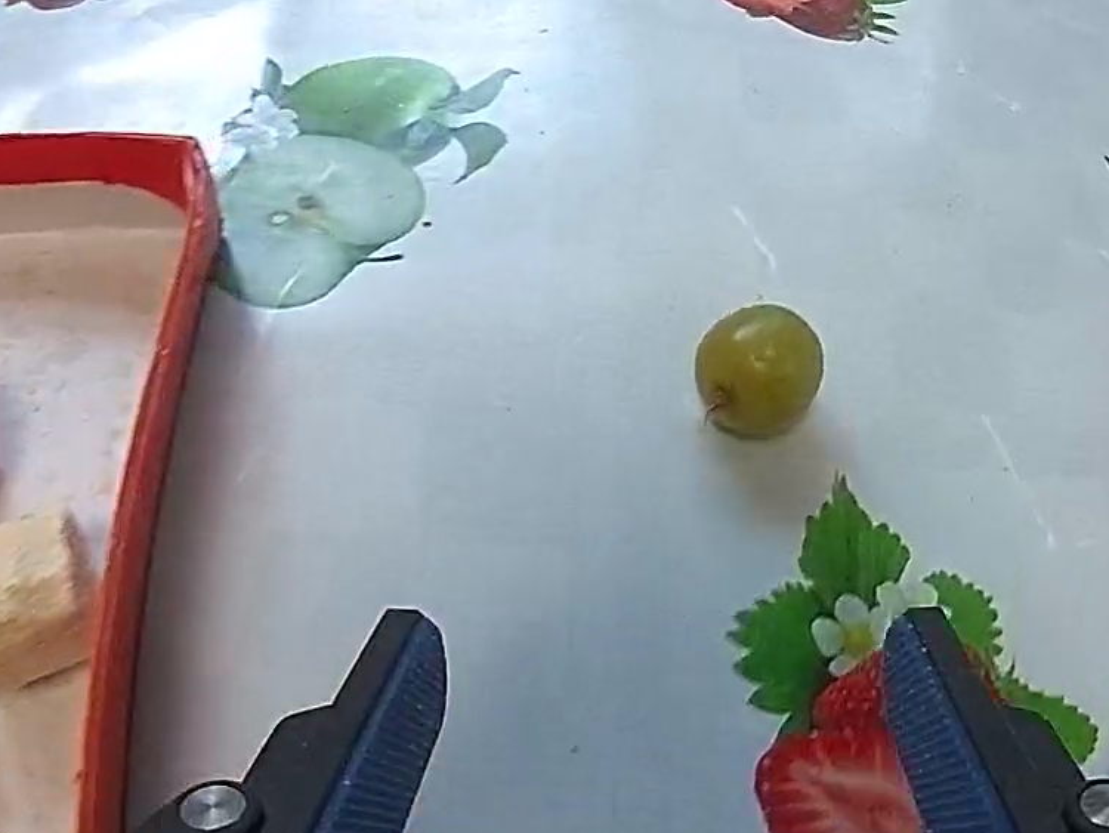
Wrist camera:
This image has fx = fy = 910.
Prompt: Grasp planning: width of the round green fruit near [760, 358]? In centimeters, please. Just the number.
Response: 2.6

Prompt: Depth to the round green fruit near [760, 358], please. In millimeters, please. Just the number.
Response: 179

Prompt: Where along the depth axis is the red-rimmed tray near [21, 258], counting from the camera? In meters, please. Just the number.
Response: 0.187

